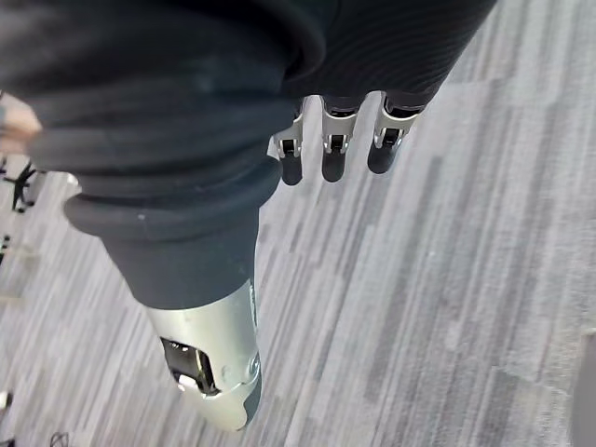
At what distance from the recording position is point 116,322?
1.164 meters

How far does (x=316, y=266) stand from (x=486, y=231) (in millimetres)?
354

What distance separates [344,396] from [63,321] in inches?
61.49

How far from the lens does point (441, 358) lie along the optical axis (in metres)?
0.489

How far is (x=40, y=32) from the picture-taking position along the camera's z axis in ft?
0.120

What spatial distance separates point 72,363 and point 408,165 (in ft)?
5.274

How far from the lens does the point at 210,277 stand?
6.4 centimetres

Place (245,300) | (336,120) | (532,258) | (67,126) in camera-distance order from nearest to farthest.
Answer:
(67,126) < (245,300) < (336,120) < (532,258)

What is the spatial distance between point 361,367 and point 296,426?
0.206 meters

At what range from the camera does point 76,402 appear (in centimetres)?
117.3

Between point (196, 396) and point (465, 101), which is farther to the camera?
point (465, 101)

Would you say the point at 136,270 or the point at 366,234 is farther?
the point at 366,234

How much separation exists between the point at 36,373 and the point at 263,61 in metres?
2.111

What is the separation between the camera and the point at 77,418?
1.139m

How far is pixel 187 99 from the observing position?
1.77 inches

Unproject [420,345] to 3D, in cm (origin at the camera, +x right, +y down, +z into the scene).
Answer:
(23.7, 20.2, 51.3)

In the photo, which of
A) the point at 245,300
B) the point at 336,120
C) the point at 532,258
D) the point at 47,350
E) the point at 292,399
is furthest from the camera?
the point at 47,350

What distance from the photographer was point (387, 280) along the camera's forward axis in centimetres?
57.8

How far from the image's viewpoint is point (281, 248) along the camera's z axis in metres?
0.770

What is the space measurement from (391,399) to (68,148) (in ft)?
1.994

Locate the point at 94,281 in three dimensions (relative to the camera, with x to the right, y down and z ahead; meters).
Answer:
(-0.959, 0.232, 1.375)

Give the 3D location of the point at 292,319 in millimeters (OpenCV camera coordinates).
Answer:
(6, 211, 692)

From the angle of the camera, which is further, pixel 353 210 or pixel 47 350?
pixel 47 350
